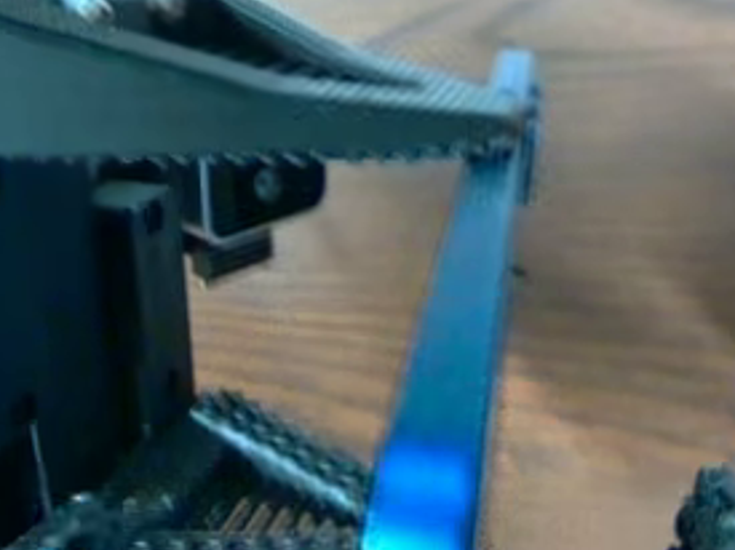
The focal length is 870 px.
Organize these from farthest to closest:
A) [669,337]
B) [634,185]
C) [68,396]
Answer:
[634,185]
[669,337]
[68,396]

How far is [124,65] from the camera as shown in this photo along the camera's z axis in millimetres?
111

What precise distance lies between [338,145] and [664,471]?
0.236m

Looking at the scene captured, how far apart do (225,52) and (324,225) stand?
1.086 ft

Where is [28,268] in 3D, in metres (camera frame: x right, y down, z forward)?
(-0.056, -0.001, 0.144)

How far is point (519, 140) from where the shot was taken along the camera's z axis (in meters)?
0.121

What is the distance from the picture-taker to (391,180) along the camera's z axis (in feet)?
1.532

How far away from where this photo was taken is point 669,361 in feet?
1.080

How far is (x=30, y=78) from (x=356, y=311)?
0.321 metres

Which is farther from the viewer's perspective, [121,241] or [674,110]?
[674,110]

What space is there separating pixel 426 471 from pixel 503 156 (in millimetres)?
65

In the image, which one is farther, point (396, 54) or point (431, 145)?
point (396, 54)

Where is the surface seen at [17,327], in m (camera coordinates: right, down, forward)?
(-0.058, 0.009, 0.143)

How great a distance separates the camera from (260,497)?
0.182m

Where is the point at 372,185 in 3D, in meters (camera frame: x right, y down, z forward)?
(0.003, -0.049, 0.472)

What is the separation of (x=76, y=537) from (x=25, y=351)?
0.069 meters

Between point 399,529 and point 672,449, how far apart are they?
0.275 m

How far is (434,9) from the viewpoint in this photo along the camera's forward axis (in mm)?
530

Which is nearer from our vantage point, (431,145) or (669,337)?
(431,145)

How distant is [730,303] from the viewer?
32.9 cm

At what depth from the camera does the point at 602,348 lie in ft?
1.138

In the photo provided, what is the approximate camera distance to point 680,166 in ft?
1.229

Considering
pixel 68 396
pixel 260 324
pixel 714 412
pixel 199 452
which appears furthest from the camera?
pixel 260 324
